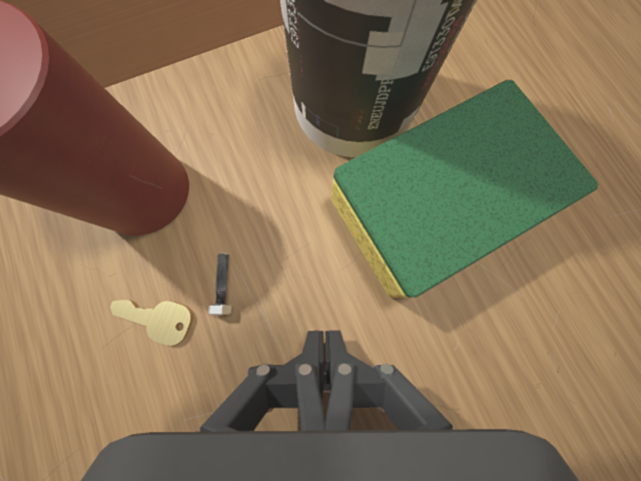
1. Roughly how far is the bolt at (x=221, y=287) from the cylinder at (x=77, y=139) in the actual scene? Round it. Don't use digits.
seven centimetres
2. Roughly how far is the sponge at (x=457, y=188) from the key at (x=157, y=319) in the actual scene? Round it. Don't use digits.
fifteen centimetres
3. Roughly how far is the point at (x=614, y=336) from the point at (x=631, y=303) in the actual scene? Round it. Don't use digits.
two centimetres
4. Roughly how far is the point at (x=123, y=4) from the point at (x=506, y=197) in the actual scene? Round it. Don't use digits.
forty-nine centimetres
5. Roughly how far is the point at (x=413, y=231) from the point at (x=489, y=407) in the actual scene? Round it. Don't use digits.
nine centimetres
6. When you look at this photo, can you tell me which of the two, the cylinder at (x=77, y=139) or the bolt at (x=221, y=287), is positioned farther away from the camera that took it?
the bolt
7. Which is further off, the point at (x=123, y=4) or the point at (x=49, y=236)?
the point at (x=123, y=4)
